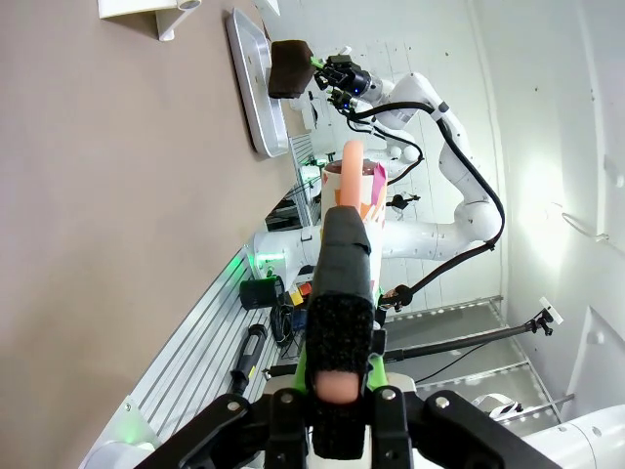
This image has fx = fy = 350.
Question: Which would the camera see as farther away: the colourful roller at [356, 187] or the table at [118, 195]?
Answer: The table

